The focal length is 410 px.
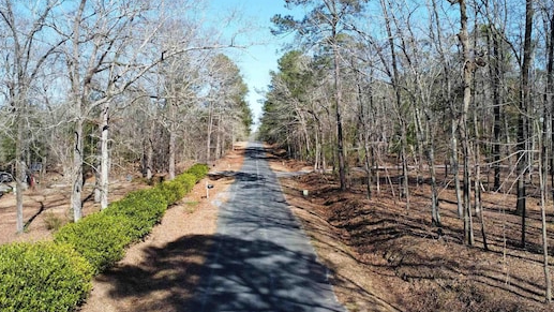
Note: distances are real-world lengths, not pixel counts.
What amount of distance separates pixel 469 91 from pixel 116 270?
8579 millimetres

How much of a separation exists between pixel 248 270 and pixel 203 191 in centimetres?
1300

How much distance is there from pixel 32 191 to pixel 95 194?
32.4 ft

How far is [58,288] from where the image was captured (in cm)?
600

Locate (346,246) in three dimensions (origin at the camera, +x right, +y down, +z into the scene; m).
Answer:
(2.04, 2.62, 11.93)

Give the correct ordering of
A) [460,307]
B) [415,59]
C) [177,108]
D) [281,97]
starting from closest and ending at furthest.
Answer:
[460,307]
[415,59]
[177,108]
[281,97]

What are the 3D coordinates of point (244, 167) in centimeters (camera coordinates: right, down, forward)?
(-282, 102, 3615)

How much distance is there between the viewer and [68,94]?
12.0 m

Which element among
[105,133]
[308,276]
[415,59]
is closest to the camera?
[308,276]

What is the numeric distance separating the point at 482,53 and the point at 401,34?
3.00 m

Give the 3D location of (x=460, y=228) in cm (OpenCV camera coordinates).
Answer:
(521, 207, 1155)

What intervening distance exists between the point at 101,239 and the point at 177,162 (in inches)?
1129

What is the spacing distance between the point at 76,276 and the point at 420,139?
340 inches

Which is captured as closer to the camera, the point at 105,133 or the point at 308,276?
the point at 308,276

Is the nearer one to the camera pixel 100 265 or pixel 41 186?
pixel 100 265

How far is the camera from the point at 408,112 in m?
18.6

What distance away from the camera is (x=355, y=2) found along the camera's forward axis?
1714 cm

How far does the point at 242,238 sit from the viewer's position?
11.8 meters

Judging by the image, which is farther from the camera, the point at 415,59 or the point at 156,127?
the point at 156,127

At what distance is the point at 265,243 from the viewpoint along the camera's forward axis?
1121 cm

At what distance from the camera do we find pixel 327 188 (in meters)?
22.9

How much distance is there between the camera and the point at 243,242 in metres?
11.4

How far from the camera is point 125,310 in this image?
730 cm
